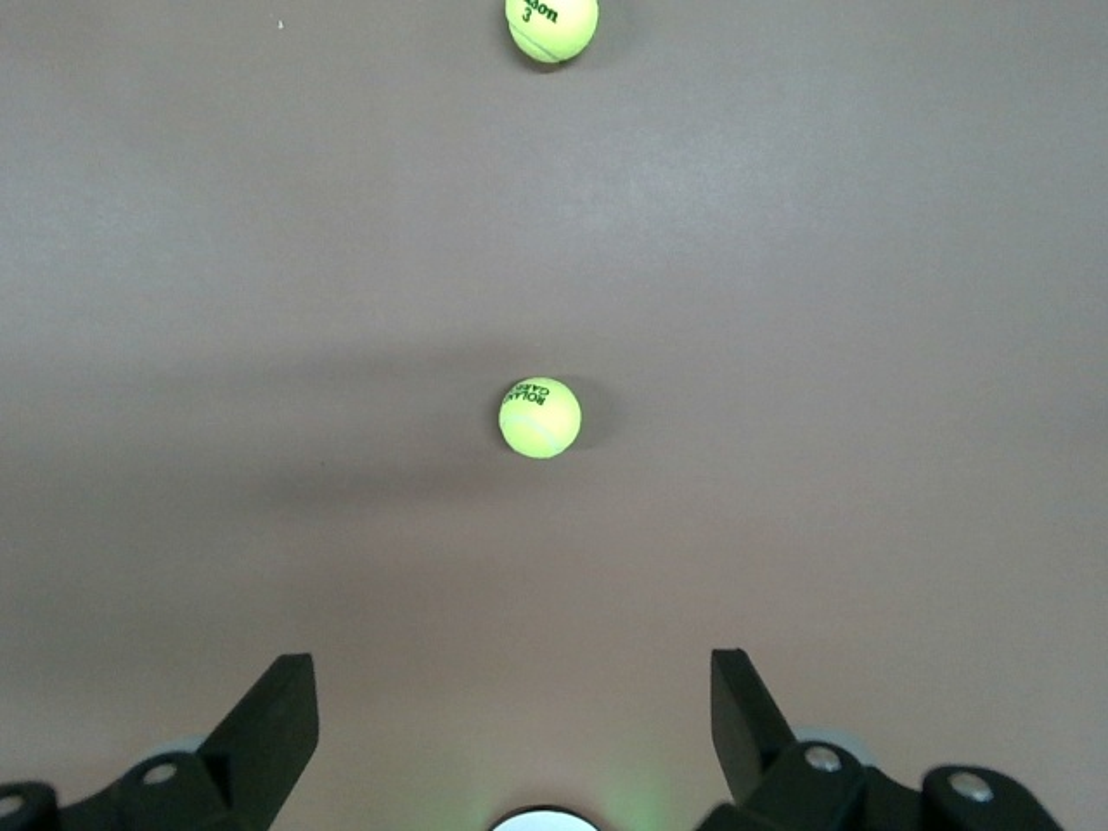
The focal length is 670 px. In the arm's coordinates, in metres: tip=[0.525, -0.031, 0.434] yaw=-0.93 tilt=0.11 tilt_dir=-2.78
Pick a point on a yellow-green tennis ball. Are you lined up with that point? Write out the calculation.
Yellow-green tennis ball: pixel (541, 411)
Where the gripper would land: (554, 381)
Gap right in the picture ~ -0.011 m
Gap up in the picture ~ -0.019 m
Picture right, in the arm's axes = (cos(yaw), sin(yaw)) = (cos(-0.93), sin(-0.93)) = (0.598, -0.802)
Picture up, in the arm's axes = (-sin(yaw), cos(yaw)) = (0.802, 0.598)
Move = gap right * picture right + gap up * picture up = -0.011 * (0.598, -0.802) + (-0.019) * (0.802, 0.598) = (-0.022, -0.003) m
New position = tip + move = (0.525, -0.031) + (-0.022, -0.003) = (0.503, -0.034) m
Length of the move = sqrt((-0.022)**2 + (-0.003)**2) = 0.022 m
Lined up (within 0.02 m)? 0.022 >= 0.02, so no
